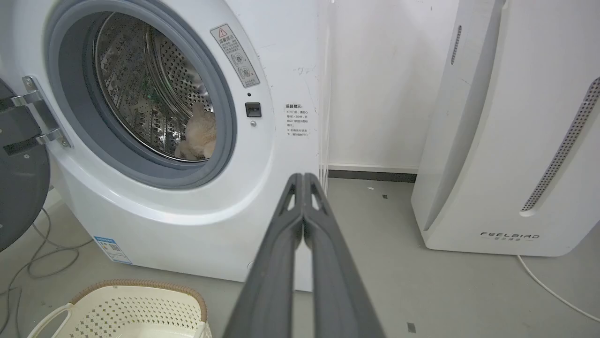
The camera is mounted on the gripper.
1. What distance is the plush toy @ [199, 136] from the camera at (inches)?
24.6 inches.
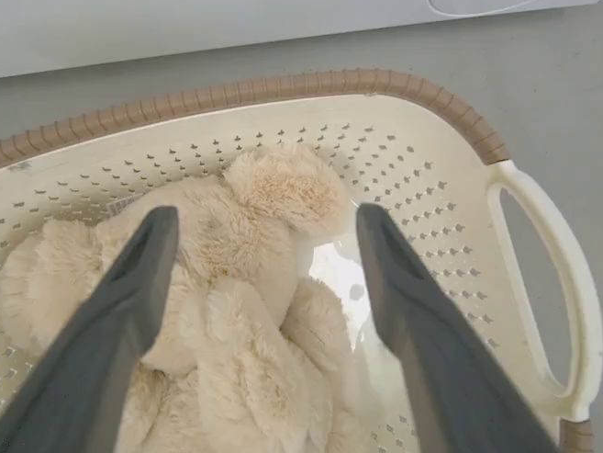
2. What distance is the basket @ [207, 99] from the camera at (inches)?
8.1 inches.
